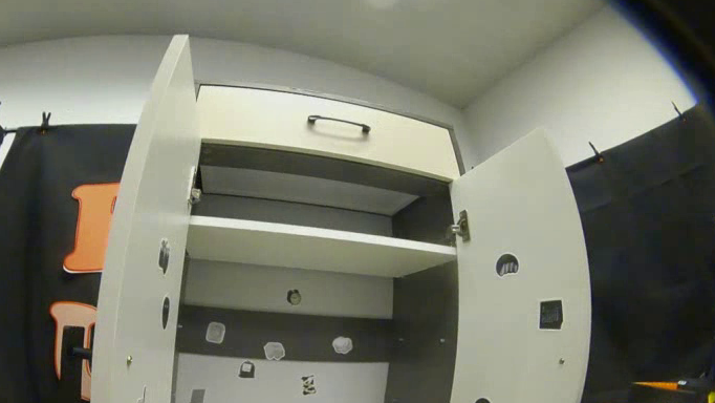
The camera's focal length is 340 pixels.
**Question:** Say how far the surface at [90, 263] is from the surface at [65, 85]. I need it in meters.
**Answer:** 1.179 meters

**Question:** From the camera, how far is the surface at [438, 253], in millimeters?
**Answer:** 642 millimeters

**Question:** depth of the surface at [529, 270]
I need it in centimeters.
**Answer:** 50.3 centimeters

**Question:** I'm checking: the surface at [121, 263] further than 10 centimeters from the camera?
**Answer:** yes

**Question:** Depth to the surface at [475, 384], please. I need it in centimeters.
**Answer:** 50.5 centimeters

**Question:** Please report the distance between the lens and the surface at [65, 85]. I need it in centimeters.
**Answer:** 110.5 centimeters

